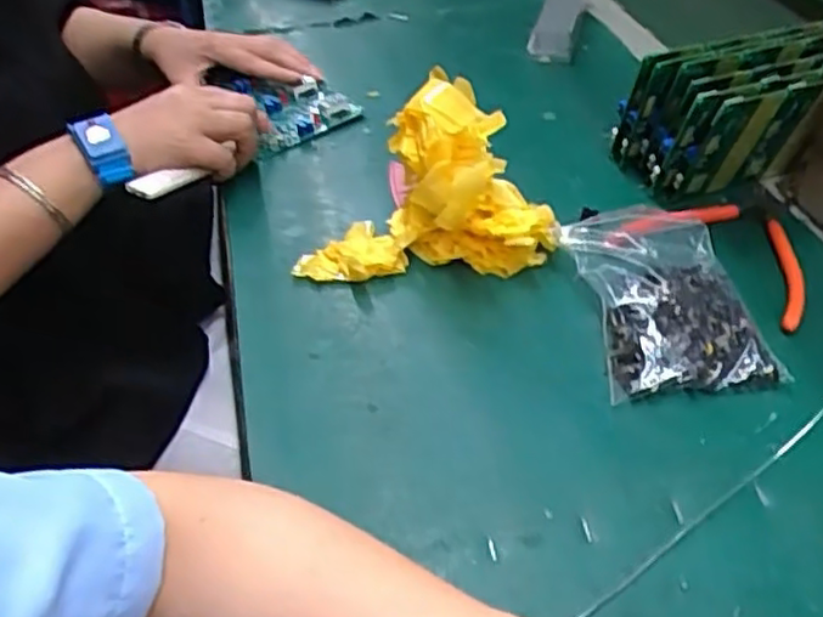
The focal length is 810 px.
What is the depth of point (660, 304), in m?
0.48
